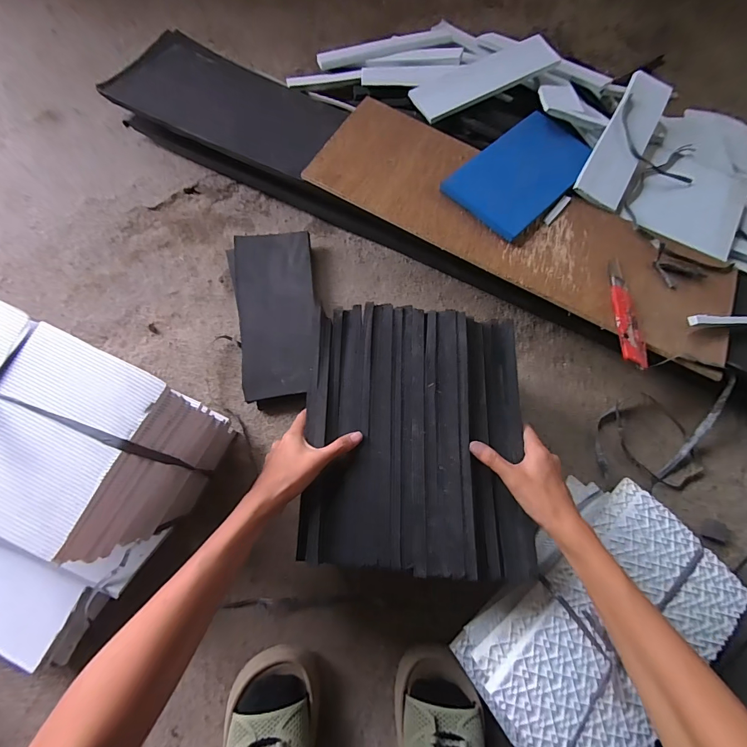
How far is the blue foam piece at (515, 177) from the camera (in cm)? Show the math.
Edge pixels: (473, 216), (570, 129)
True size ≈ 21.8 cm
Apparent size = √((570 - 473)² + (216 - 129)²) = 130 px
Focal length ≈ 370 px
Depth = focal length · true size / apparent size = 370 · 21.8 / 130 = 62.0 cm
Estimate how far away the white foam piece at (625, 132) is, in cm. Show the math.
Edge pixels: (654, 77), (591, 203)
True size ≈ 24.5 cm
Apparent size = √((654 - 591)² + (203 - 77)²) = 141 px
Depth = focal length · true size / apparent size = 370 · 24.5 / 141 = 64.3 cm
